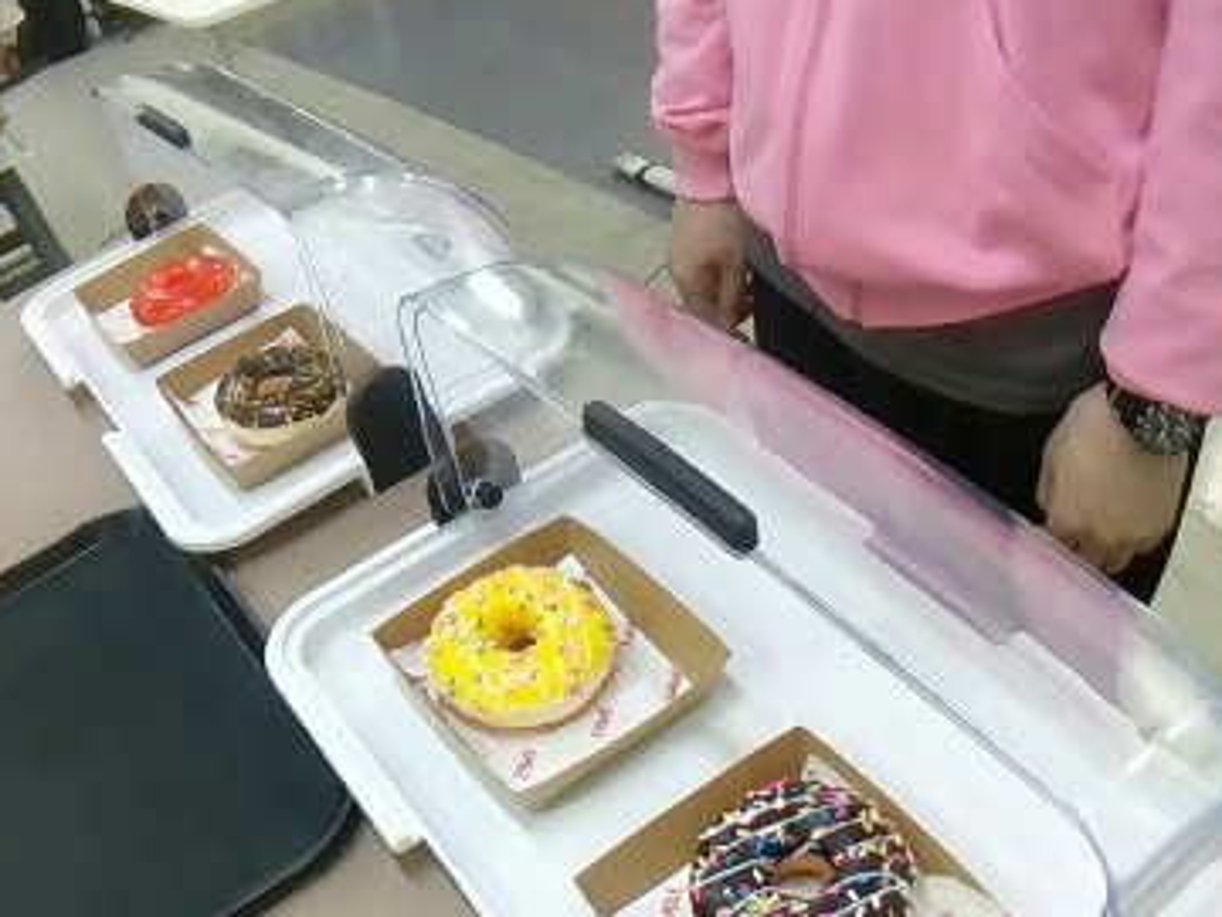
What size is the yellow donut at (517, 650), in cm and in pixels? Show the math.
Actual size ≈ 9.2 cm
Edge pixels: (429, 648), (612, 648)
Apparent size = 612 - 429 = 183 px
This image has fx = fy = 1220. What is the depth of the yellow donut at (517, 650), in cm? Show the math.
Depth = focal length · actual size / apparent size = 1220 · 9.2 / 183 = 61.3 cm
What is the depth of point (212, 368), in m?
0.883
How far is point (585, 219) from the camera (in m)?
2.536
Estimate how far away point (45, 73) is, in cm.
406.9
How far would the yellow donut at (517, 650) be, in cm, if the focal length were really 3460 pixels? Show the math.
Depth = focal length · actual size / apparent size = 3460 · 9.2 / 183 = 173.9 cm
